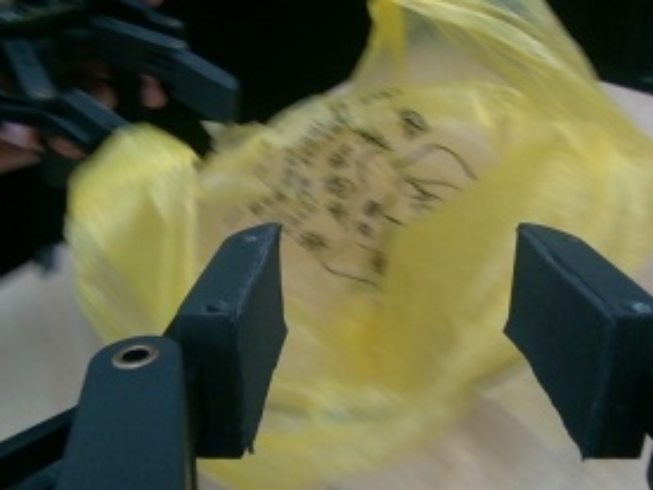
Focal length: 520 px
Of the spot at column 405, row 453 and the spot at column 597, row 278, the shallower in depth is the spot at column 597, row 278.
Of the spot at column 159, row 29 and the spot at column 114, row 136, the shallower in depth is the spot at column 114, row 136.
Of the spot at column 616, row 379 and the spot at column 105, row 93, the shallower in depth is the spot at column 616, row 379.
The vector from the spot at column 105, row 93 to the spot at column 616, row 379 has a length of 277 mm.
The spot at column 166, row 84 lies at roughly 262 mm from the camera.
